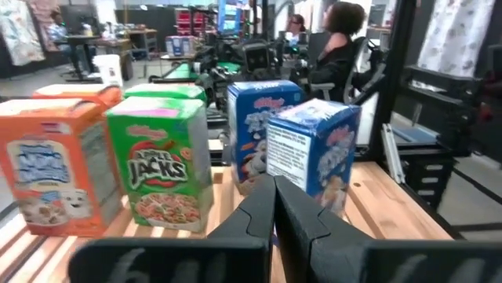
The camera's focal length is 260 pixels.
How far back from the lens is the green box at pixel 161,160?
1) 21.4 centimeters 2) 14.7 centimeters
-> 1) 21.4 centimeters
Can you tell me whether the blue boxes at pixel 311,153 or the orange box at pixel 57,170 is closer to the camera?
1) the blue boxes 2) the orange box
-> 1) the blue boxes
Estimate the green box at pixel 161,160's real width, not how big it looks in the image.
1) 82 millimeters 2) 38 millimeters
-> 1) 82 millimeters
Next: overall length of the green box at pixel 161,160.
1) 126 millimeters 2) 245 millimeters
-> 1) 126 millimeters
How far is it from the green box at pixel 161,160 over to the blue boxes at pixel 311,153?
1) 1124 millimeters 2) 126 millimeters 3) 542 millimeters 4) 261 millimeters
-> 2) 126 millimeters
